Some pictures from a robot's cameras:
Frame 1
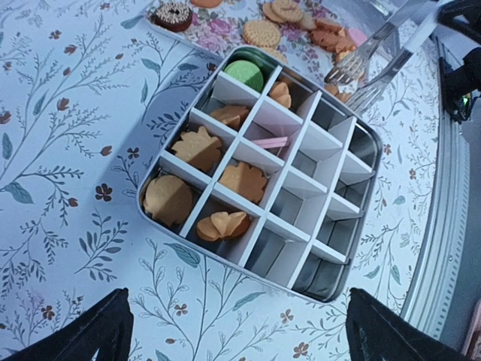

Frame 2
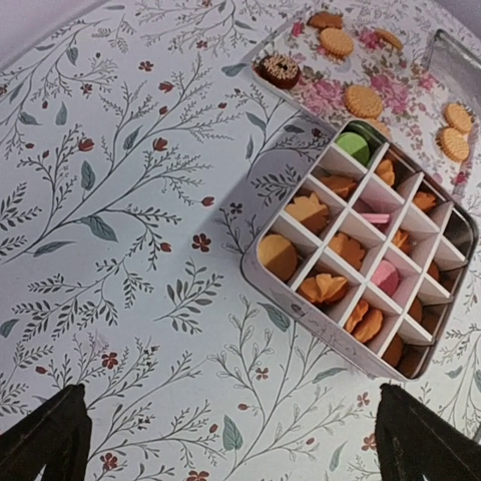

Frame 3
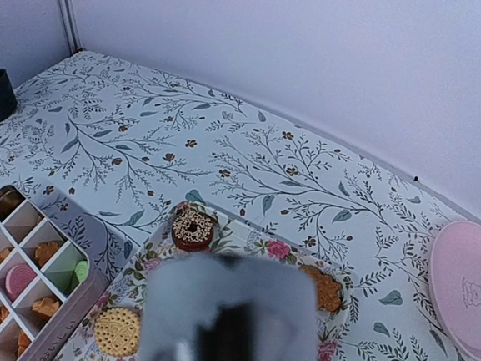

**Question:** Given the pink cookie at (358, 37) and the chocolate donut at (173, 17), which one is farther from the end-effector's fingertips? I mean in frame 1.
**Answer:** The pink cookie.

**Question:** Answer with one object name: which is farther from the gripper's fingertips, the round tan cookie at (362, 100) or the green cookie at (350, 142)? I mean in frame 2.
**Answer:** The round tan cookie.

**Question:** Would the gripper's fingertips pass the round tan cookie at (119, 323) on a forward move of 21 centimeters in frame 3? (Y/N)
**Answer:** Y.

